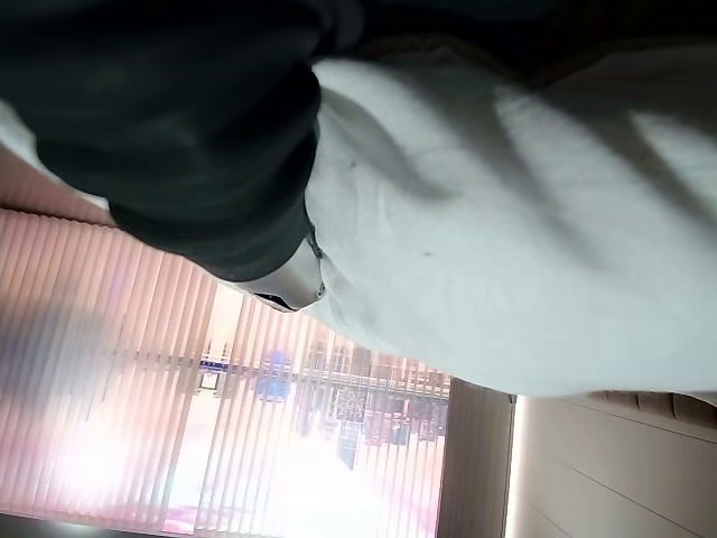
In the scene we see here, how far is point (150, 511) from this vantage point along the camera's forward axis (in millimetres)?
1466

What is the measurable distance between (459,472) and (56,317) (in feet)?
6.097

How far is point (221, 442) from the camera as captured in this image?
1525 millimetres

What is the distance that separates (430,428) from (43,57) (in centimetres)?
173.4

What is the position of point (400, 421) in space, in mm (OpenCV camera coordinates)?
(265, 611, 1601)

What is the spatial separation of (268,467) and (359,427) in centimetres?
42.2

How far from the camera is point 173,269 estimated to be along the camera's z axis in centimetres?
161.0

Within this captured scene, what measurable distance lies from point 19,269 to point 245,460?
128.6 cm

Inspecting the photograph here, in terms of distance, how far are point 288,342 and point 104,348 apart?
0.783m

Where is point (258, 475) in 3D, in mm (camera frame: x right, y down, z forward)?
(-355, 805, 1515)

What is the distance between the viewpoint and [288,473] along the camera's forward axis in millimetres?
1526

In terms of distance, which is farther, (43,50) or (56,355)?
(56,355)

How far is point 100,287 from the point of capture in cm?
156.9

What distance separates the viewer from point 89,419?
58.77 inches

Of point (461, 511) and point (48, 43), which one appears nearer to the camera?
point (48, 43)

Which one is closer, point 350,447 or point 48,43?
point 48,43

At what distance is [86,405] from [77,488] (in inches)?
13.02

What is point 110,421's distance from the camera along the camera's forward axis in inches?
59.06

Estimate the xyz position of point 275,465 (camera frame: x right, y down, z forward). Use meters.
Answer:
(-0.286, 0.769, 1.527)

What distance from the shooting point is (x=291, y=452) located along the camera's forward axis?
154.1 centimetres

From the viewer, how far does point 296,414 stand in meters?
1.568
